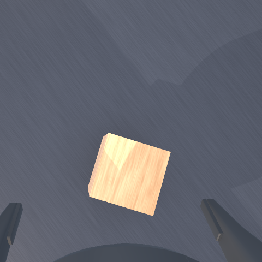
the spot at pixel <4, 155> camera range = 18 cm
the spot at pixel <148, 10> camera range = 21 cm
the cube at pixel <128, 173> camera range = 15 cm
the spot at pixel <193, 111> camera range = 21 cm
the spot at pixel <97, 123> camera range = 19 cm
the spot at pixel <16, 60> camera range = 18 cm
